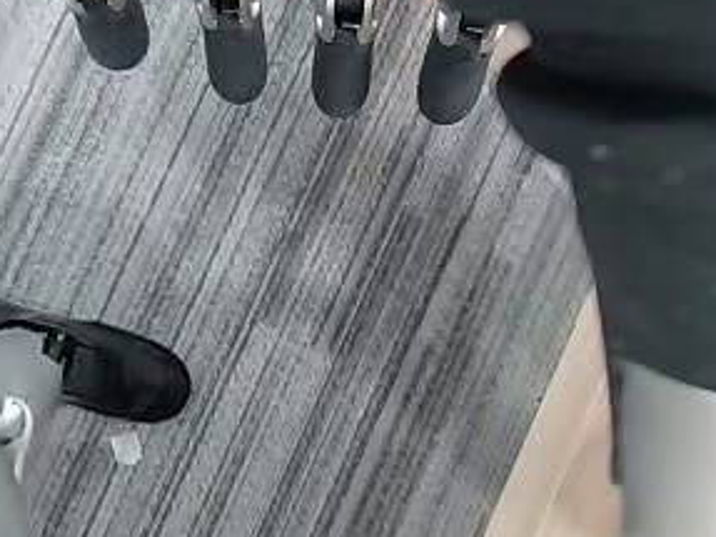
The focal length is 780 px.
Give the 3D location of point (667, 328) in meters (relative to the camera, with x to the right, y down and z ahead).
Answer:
(0.025, 0.005, 0.067)

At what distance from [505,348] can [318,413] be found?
18.2cm

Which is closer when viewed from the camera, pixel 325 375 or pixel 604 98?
pixel 604 98

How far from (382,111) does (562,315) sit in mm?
252

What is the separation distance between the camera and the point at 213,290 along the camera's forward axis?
61.8 centimetres

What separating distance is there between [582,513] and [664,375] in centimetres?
66.9

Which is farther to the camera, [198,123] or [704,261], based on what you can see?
[198,123]

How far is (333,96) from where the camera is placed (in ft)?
0.65

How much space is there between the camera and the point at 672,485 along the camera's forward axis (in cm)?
7.6

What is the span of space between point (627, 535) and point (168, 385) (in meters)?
0.54

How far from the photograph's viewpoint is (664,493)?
0.08 meters

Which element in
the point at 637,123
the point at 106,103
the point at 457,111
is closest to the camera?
the point at 637,123

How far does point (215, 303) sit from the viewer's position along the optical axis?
2.031ft

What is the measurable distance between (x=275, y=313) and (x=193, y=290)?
2.78 inches

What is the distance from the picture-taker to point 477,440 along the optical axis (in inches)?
28.02

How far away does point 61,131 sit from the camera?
1.882ft

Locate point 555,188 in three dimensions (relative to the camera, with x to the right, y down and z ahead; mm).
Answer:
(174, -71, 724)

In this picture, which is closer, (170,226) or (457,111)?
(457,111)

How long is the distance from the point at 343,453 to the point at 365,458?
0.02 m

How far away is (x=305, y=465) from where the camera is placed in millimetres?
653

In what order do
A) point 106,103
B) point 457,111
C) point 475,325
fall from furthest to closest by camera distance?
point 475,325, point 106,103, point 457,111

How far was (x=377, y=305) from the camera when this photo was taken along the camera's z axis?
668 millimetres

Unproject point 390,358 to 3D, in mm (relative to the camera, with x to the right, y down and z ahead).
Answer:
(27, 78, 675)
